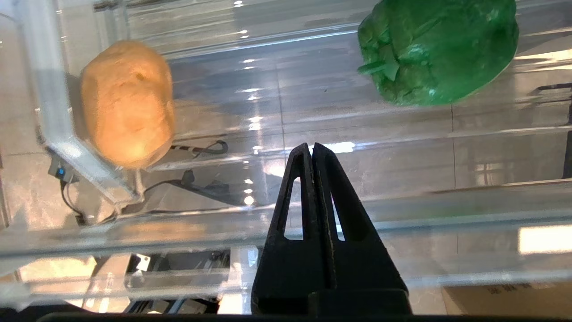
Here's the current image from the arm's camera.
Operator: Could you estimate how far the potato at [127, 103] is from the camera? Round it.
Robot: The potato at [127, 103] sits about 20 cm away.
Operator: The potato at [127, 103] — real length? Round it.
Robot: Around 9 cm long.
